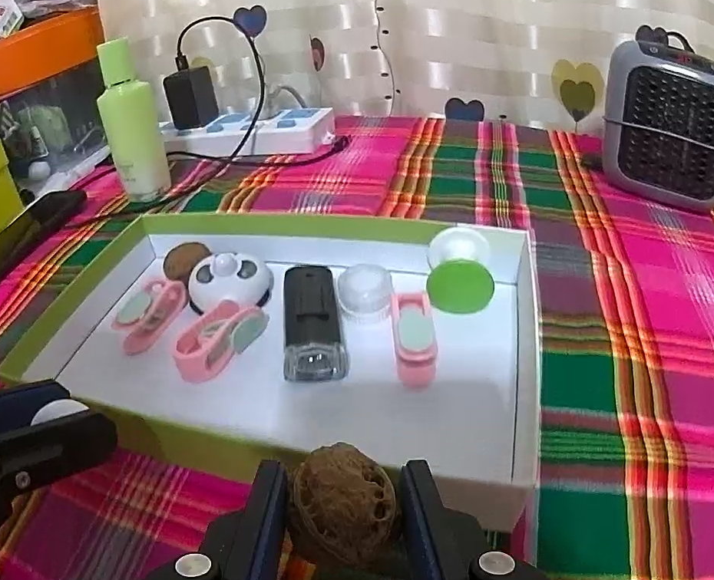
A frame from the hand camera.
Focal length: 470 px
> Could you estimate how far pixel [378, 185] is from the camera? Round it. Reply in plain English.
It's about 37 cm away.
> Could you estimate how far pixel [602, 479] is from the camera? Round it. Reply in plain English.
It's about 16 cm away.
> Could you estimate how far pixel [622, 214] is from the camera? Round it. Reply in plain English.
It's about 32 cm away.
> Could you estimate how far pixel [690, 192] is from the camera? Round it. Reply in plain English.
It's about 31 cm away.
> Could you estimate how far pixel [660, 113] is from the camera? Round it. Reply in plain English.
It's about 29 cm away.
